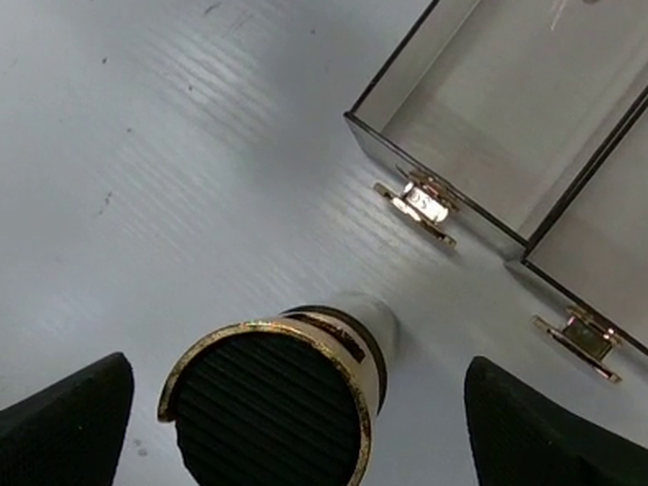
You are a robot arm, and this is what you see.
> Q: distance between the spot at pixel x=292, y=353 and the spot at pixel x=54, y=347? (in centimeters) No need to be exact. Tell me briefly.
Going straight from the spot at pixel x=292, y=353 to the spot at pixel x=54, y=347 covers 23 centimeters.
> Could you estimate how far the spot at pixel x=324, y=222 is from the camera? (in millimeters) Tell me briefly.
The distance between the lens and the spot at pixel x=324, y=222 is 294 millimeters.
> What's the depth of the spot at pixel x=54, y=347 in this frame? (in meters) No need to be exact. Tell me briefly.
The camera is separated from the spot at pixel x=54, y=347 by 0.31 meters.
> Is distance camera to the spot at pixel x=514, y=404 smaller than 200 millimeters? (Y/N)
Y
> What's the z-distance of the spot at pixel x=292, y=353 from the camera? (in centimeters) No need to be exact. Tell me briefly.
The z-distance from the camera to the spot at pixel x=292, y=353 is 12 centimeters.
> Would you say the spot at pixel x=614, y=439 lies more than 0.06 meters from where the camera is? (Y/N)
Y
